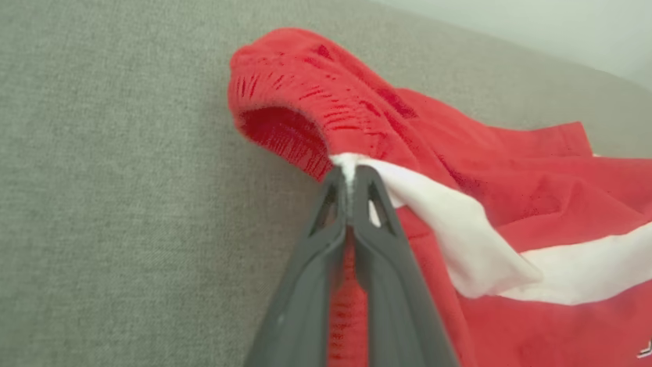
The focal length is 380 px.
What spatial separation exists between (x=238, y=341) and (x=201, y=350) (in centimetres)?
1.5

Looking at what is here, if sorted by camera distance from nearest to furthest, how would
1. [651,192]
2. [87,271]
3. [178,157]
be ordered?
[87,271], [178,157], [651,192]

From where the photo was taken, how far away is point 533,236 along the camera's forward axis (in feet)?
0.639

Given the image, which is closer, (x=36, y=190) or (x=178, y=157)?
(x=36, y=190)

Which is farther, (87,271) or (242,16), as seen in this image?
(242,16)

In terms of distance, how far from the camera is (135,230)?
0.163 m

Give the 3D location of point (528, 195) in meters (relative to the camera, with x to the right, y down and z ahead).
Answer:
(0.115, 0.007, 0.208)

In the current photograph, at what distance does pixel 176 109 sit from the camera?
19.5cm

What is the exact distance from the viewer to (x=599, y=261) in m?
0.194

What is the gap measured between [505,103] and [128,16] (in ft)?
0.970

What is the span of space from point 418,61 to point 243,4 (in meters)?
0.144

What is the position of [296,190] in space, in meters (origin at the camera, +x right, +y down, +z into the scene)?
(-0.014, 0.004, 0.200)

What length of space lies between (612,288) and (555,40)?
0.519 meters

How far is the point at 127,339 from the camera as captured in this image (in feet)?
0.480

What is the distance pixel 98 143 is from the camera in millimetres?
172

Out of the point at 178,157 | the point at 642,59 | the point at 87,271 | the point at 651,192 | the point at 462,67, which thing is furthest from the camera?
the point at 642,59

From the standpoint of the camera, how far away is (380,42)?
11.74 inches

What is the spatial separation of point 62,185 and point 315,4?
8.56 inches

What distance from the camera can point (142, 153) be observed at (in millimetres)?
178

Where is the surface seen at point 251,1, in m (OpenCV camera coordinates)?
(-0.051, -0.127, 0.262)

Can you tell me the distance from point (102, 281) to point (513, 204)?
201mm

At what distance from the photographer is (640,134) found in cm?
42.6

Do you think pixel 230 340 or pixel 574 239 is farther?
pixel 574 239
